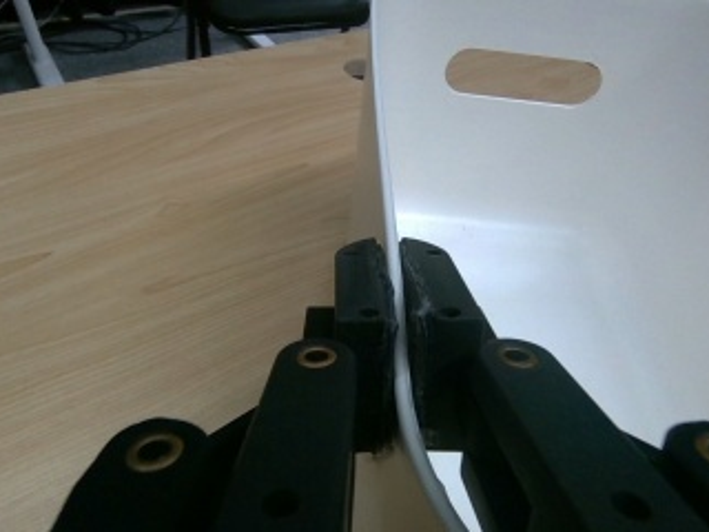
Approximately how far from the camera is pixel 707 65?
23.0cm

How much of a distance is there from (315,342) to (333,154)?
0.307 m

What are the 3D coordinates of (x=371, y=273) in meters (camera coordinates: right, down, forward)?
(0.003, 0.001, 0.092)

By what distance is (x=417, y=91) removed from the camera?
258 mm

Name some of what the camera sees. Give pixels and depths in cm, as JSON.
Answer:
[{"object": "slot handle", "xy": [523, 76], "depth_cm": 50.5}]

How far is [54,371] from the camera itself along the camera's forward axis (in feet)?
0.724

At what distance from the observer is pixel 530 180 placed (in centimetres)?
29.3

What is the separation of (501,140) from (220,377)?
201mm

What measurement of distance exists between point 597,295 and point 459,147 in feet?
0.383

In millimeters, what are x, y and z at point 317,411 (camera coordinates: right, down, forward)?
(-5, 19, 62)

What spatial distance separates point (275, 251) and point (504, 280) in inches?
5.36

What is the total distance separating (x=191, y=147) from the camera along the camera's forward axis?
1.157ft

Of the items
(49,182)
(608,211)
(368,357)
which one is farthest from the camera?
(49,182)

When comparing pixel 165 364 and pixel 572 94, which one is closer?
pixel 165 364

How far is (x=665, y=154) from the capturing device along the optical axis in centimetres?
25.2

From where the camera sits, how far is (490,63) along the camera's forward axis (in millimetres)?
520

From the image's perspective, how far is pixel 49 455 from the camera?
0.641 feet
